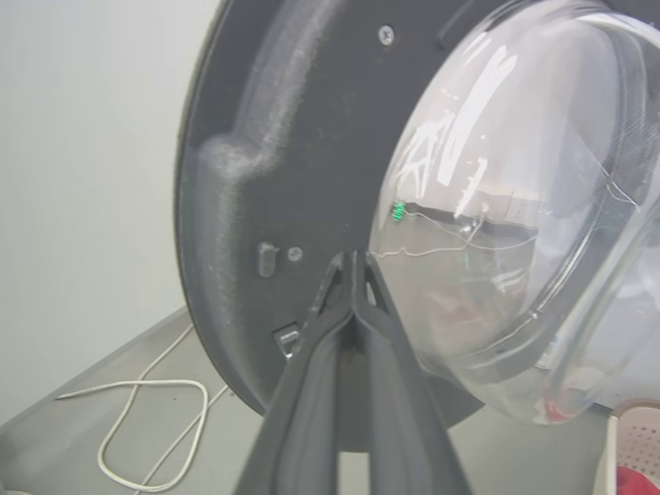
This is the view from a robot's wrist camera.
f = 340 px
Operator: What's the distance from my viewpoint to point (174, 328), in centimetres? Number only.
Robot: 100
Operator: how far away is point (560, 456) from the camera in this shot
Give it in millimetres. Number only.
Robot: 515
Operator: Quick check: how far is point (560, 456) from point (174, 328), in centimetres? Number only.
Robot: 96
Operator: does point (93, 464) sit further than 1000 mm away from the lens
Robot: no
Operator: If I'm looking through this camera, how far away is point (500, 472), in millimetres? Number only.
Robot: 522
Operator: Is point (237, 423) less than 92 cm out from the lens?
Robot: yes
